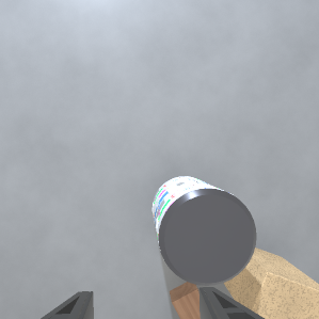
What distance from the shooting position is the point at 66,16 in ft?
0.94

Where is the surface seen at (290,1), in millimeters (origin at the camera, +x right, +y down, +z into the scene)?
(148, -179, 305)

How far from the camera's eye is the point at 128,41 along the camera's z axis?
11.47 inches

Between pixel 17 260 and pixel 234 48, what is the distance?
1.143 ft

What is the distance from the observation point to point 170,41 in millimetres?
295

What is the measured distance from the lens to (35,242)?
288mm

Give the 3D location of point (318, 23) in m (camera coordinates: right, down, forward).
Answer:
(0.180, -0.154, 0.308)

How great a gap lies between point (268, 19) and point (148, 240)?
11.31 inches

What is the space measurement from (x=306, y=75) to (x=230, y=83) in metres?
0.09

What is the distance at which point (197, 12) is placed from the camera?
297 millimetres

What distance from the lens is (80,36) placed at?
28.7 centimetres

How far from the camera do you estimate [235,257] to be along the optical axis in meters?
0.19

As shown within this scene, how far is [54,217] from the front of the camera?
11.38 inches

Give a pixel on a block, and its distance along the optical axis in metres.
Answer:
(190, 313), 0.279 metres

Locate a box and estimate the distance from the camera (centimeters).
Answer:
[282, 296], 22.3 centimeters

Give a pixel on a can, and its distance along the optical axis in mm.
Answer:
[203,230], 190 mm
